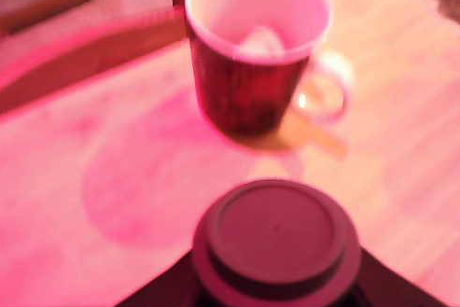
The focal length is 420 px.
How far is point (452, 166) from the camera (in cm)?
28.8
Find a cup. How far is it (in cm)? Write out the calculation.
Pixel: (276, 249)
Edges: (219, 305), (348, 216)
Size in pixels = sqrt((348 - 219)^2 + (305 - 216)^2) = 157 px
Actual size: about 3.1 cm
Depth = focal length * actual size / size in pixels = 420 * 3.1 / 157 = 8.3 cm
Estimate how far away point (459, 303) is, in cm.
23.7
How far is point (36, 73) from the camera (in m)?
0.426
